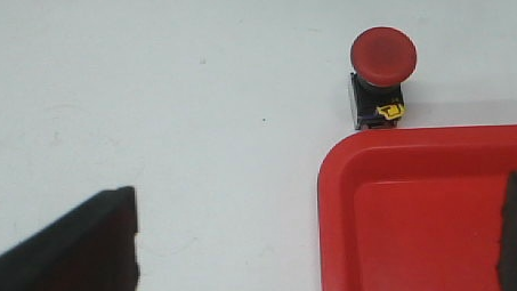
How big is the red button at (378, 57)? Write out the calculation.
True span ≈ 3.7 cm
Edges: (350, 57), (415, 57)
Apparent span = 415 - 350 = 65 px
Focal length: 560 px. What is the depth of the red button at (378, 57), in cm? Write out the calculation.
Depth = focal length * true span / apparent span = 560 * 3.7 / 65 = 31.9 cm
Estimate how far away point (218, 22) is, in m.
0.418
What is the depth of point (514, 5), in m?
0.432
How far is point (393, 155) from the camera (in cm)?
34.5
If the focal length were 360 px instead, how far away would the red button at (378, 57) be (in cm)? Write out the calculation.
Depth = focal length * true span / apparent span = 360 * 3.7 / 65 = 20.5 cm
